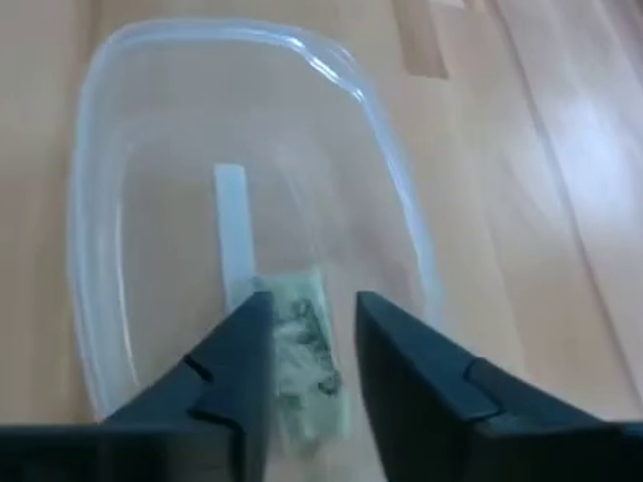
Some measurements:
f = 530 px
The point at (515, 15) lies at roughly 30 centimeters from the camera.
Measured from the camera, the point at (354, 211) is 21 centimeters away.
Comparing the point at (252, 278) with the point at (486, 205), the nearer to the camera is the point at (252, 278).
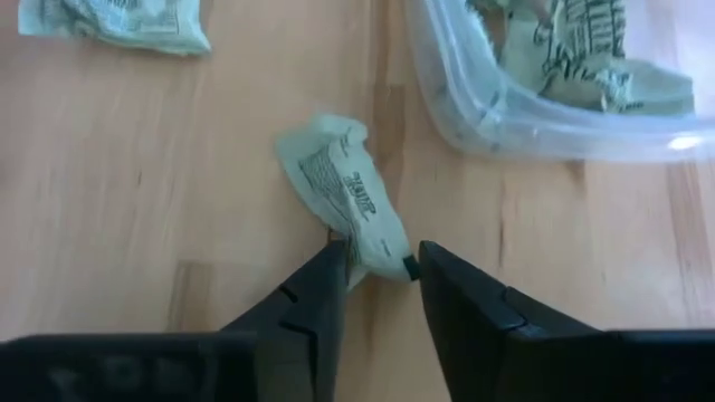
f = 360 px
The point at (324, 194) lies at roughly 11 centimeters from the camera.
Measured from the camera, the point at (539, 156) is 12 centimeters away.
